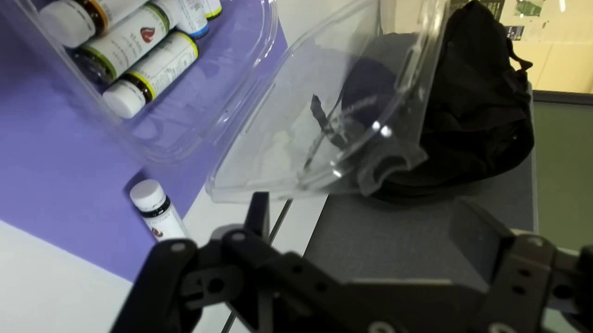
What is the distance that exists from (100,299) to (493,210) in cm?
67.7

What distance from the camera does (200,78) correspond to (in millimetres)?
309

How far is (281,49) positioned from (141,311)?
411 mm

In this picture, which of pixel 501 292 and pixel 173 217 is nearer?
pixel 501 292

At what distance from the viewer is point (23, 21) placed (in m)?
0.177

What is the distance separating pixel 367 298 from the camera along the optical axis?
0.086 metres

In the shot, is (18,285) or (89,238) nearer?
(18,285)

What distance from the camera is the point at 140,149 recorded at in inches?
10.26

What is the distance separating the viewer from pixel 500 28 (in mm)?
725

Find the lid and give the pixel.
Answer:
(287,134)

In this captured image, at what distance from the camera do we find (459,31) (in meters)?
0.723

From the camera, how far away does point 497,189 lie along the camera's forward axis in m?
0.693

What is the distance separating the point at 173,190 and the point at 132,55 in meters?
0.129

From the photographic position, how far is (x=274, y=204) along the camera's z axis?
1.715 ft

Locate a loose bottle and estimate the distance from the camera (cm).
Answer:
(159, 210), 25.8 cm

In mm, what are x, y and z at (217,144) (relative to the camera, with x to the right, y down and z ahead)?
(-83, -24, 352)

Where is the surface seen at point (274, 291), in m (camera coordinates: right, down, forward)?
(-0.006, 0.033, 0.092)

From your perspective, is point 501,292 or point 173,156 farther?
point 173,156

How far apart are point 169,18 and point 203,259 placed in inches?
7.39
